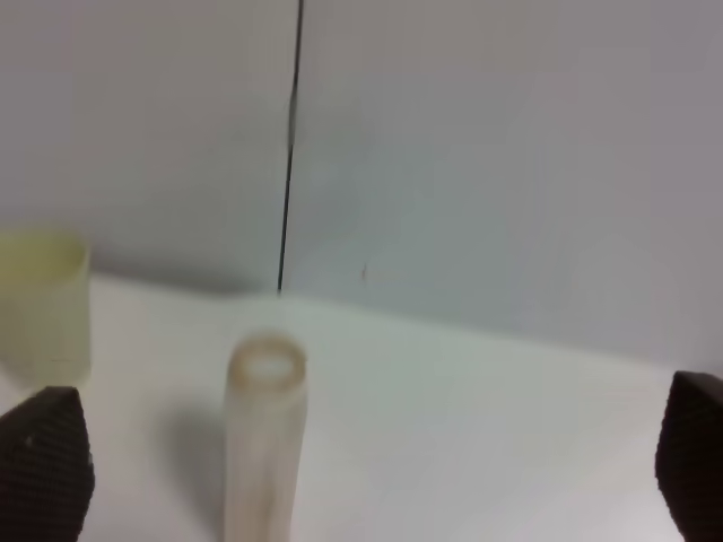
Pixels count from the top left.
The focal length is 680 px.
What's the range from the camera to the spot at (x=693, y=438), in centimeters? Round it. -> 11
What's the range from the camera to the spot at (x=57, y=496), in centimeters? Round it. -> 10
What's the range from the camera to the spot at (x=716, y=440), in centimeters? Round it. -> 11
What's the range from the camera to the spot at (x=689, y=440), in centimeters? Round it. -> 11
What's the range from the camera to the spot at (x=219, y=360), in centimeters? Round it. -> 61
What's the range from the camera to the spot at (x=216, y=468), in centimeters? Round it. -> 50
